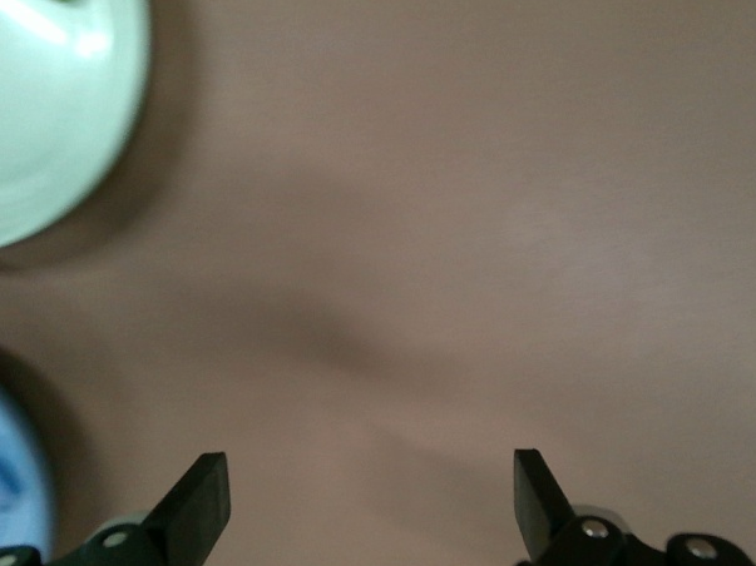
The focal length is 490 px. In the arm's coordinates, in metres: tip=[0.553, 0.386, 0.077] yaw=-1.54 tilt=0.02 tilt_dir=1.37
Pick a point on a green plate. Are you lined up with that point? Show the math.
Green plate: at (73, 53)
Spot straight below the gripper: (384, 378)
Gap right in the image ≈ -0.144 m
Gap up in the image ≈ 0.161 m
Image right, in the arm's axes = (cos(yaw), sin(yaw)) = (cos(-1.54), sin(-1.54)) = (0.031, -1.000)
Image up, in the arm's axes = (-sin(yaw), cos(yaw)) = (1.000, 0.031)
Move = gap right × image right + gap up × image up = -0.144 × (0.031, -1.000) + 0.161 × (1.000, 0.031) = (0.157, 0.149) m
Target = tip + move = (0.553, 0.386) + (0.157, 0.149) = (0.710, 0.535) m
Distance to move = √(0.157² + 0.149²) = 0.216 m
Lined up (within 0.02 m)? 0.216 ≥ 0.02, so no
